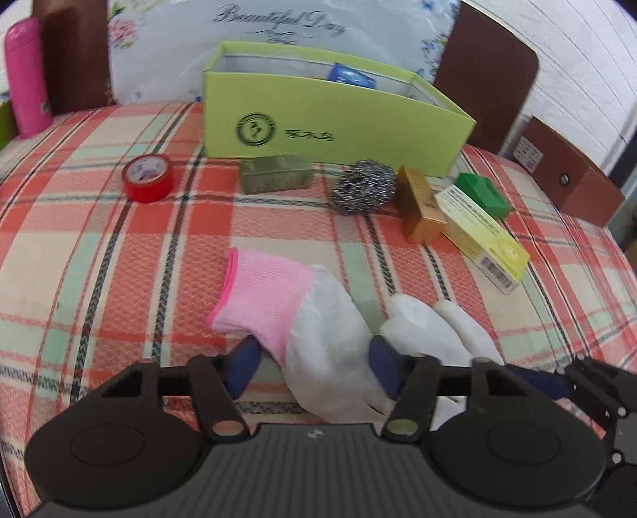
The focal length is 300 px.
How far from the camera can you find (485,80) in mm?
356

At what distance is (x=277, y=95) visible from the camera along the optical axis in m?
0.22

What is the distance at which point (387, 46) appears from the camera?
12.56 inches

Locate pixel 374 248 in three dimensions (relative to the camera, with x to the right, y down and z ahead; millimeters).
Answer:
(47, -17, 228)

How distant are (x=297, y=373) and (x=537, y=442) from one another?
4.23 inches

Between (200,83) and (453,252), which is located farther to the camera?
(200,83)

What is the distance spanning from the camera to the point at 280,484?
0.04m

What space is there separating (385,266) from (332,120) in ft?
0.46

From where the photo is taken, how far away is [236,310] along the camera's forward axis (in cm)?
15.3

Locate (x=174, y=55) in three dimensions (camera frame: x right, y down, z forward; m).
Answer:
(-0.189, -0.290, 0.288)

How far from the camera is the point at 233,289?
0.525ft

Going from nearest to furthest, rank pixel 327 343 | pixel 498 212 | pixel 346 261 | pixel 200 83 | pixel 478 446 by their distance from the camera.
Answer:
1. pixel 478 446
2. pixel 327 343
3. pixel 346 261
4. pixel 498 212
5. pixel 200 83

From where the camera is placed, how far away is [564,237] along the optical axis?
0.35 m

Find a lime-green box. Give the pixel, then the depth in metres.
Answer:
(331, 128), 0.252 metres

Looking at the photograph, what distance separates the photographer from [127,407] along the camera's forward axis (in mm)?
60

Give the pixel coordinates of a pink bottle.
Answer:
(26,76)

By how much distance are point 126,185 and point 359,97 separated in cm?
21.1

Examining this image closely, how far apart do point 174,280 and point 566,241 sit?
0.53 m

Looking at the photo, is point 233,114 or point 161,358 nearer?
point 161,358
